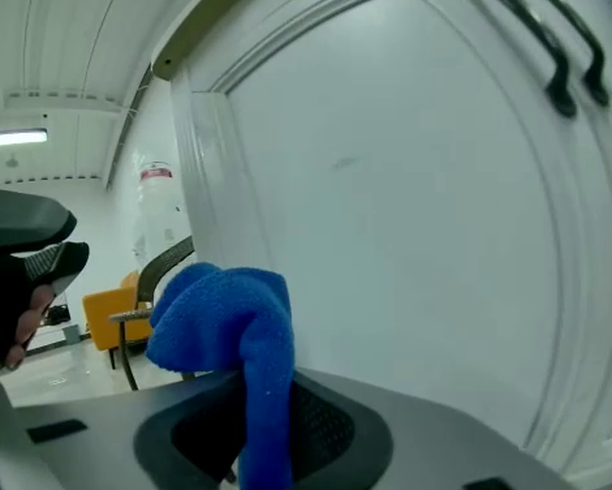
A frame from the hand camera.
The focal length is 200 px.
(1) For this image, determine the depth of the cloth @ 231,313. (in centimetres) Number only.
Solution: 7.8
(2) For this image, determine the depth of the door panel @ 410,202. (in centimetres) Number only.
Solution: 11.0
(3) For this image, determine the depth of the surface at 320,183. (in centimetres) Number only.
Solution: 13.5
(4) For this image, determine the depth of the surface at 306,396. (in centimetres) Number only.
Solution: 7.1
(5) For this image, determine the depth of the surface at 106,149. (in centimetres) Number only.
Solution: 208.9
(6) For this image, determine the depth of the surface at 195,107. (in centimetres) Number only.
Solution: 18.9
